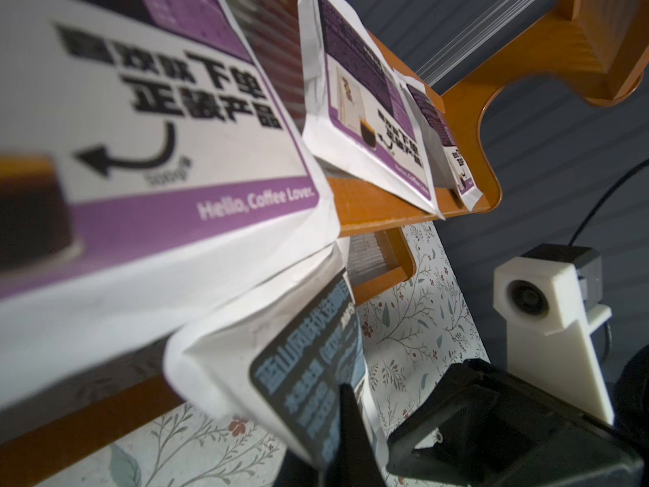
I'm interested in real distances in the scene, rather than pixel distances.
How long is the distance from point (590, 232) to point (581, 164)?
0.122m

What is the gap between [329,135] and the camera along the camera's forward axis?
0.104 m

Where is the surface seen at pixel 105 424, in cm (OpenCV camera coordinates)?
(-11.0, 8.5, 13.8)

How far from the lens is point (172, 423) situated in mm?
170

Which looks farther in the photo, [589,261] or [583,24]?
[583,24]

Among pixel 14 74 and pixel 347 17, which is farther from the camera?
pixel 347 17

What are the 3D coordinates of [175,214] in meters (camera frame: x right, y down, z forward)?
(-0.024, -0.004, 0.044)

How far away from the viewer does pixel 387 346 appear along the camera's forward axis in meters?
0.352

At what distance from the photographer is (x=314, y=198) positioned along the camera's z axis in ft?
0.244

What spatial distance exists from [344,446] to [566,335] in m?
0.126

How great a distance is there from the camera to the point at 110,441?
0.448 ft

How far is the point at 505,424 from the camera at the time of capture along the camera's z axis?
153 millimetres

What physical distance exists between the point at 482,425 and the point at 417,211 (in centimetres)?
12.8

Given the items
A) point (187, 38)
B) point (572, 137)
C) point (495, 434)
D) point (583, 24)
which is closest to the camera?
point (187, 38)

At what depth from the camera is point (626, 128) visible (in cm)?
47.4

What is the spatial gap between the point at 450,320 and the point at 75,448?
523mm

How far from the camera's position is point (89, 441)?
0.131 m

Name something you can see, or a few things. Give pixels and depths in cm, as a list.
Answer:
- pouch (308, 380): 6.8 cm
